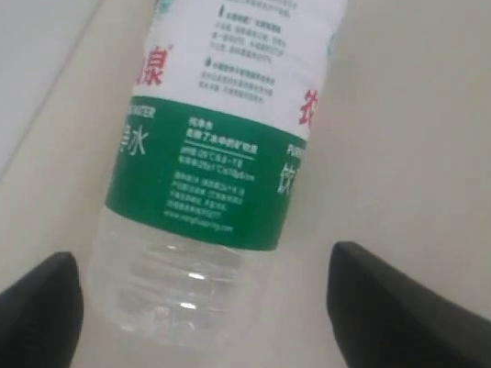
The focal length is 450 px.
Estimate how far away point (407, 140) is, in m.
0.170
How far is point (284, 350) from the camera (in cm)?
18.2
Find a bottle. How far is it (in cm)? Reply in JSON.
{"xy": [210, 170], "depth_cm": 12.5}
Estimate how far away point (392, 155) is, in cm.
17.1
